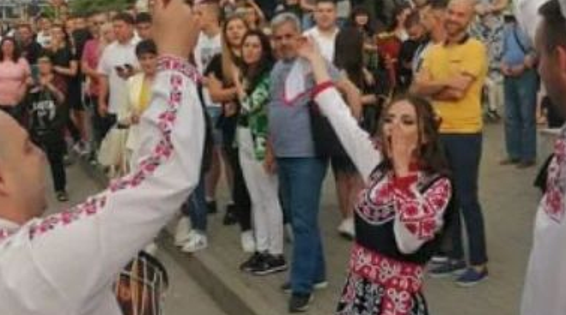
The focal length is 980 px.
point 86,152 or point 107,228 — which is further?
point 86,152

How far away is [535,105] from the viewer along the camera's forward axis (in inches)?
427

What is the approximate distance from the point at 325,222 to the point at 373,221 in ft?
16.6

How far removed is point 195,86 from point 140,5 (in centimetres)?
1126

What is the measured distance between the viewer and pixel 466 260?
7.40m

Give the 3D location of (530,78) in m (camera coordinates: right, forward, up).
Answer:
(2.59, 10.22, 0.82)

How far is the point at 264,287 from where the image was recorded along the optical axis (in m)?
7.24

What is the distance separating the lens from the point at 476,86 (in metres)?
7.00

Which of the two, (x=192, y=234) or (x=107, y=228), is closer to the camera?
(x=107, y=228)

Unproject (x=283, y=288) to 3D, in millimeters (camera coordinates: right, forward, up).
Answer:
(6, 7128, -939)

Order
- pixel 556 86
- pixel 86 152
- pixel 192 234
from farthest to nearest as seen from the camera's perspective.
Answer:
pixel 86 152 > pixel 192 234 > pixel 556 86

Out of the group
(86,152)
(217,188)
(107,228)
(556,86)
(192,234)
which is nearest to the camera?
(107,228)

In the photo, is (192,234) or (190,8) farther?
(192,234)

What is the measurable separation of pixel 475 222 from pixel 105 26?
8480 mm

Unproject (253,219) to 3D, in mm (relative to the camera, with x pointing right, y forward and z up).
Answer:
(-230, 7796, -488)

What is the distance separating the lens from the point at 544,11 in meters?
2.59

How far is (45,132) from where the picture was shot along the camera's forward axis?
436 inches

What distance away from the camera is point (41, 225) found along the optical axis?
83.2 inches

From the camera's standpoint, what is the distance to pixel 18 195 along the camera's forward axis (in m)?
2.22

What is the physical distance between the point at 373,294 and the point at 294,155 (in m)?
2.91

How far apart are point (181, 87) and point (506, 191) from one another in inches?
315

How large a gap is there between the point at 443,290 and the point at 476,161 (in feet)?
3.15

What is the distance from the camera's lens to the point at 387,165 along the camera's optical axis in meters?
4.28
